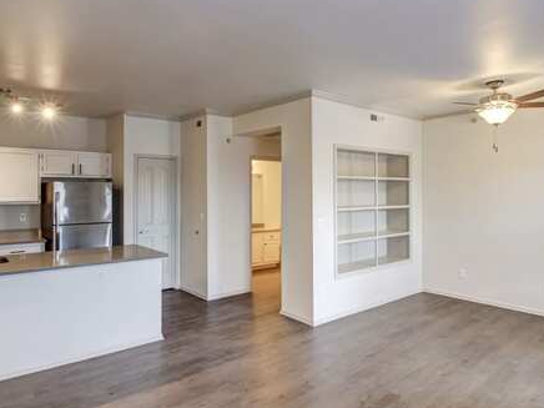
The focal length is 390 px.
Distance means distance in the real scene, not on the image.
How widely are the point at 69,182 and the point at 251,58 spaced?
3.04 metres

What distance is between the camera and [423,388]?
3155 millimetres

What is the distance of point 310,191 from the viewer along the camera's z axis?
4492 millimetres

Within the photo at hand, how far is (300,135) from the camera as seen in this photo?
4.59 metres

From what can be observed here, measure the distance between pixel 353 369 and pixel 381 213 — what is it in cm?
311

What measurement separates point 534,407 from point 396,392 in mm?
932

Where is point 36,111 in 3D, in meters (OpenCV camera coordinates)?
(-3.21, -1.26, 5.16)

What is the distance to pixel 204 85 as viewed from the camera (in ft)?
13.4

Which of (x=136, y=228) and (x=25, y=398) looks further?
(x=136, y=228)

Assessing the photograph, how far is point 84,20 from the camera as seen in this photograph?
2507 millimetres

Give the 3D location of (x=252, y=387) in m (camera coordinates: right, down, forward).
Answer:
(-0.16, 1.43, 3.07)

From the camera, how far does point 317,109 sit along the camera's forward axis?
449 centimetres

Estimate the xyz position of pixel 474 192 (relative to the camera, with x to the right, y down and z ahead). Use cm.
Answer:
(278, -16, 565)

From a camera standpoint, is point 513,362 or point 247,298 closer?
point 513,362

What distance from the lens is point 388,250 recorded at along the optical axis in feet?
20.3

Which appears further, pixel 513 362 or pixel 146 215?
pixel 146 215

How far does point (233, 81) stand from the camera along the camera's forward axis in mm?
3957

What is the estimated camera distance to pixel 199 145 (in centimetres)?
553

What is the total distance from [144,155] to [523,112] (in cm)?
503

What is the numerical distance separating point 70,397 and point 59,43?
2.65 meters

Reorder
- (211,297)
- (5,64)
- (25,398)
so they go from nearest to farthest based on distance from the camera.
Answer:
(25,398) → (5,64) → (211,297)

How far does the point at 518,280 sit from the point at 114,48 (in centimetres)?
542

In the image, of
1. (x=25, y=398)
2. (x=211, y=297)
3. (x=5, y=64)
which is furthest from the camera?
(x=211, y=297)
